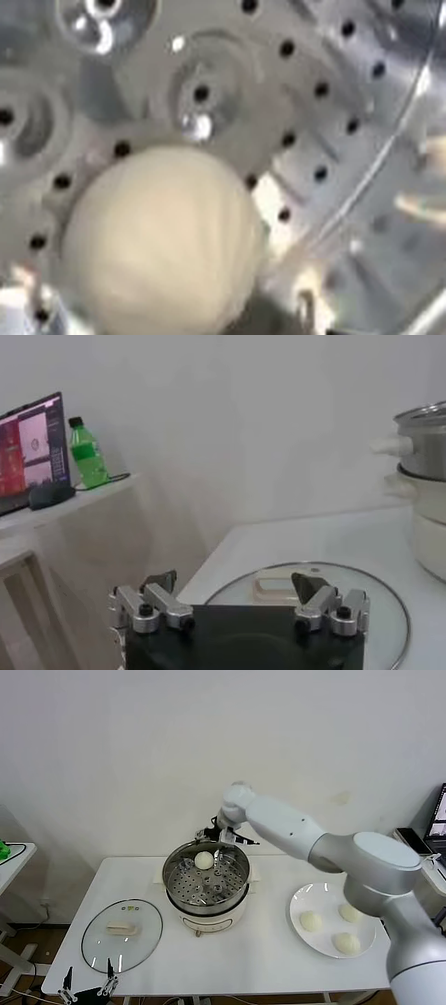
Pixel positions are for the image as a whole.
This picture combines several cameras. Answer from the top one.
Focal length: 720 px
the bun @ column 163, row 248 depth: 22.4 cm.
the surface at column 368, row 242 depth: 29.0 cm.
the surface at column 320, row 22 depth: 27.5 cm.
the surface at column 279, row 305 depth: 27.9 cm.
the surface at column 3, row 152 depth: 23.0 cm.
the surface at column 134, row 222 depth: 22.4 cm.
